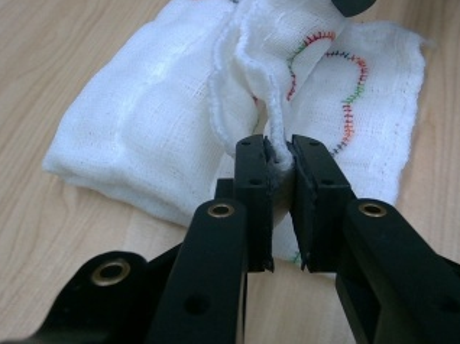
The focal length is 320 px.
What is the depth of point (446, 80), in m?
0.166
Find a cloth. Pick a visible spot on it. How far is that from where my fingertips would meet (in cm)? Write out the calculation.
Where the fingertips would meet: at (270, 157), depth: about 10.8 cm
Cloth: at (236, 64), depth: about 10.1 cm
Ahead = object depth - fingertip depth = 10.1 - 10.8 = -0.7 cm
Right of the fingertips: about -1.1 cm
Down from the fingertips: about -3.0 cm
Total distance = sqrt(ahead^2 + right^2 + down^2) = sqrt((-0.7)^2 + (-1.1)^2 + (-3.0)^2) = 3.3 cm
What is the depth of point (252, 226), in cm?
7.9
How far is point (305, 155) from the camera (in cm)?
9.3
